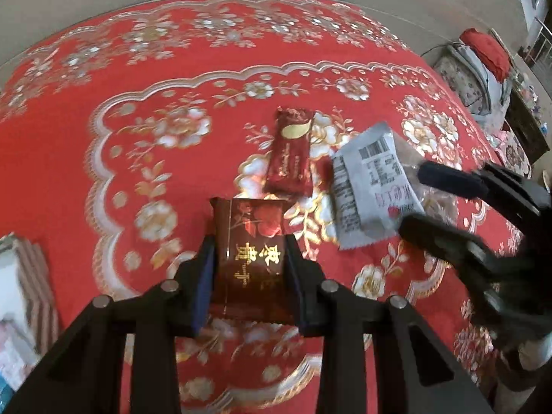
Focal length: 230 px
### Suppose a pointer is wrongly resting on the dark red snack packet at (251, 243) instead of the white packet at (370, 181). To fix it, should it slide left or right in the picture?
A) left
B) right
B)

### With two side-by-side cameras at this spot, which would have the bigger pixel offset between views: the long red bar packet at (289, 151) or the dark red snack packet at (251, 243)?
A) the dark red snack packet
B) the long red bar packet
A)

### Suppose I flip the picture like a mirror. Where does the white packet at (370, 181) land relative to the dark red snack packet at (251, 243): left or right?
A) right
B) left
B)

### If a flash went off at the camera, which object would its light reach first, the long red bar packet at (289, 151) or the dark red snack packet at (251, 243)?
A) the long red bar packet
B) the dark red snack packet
B)

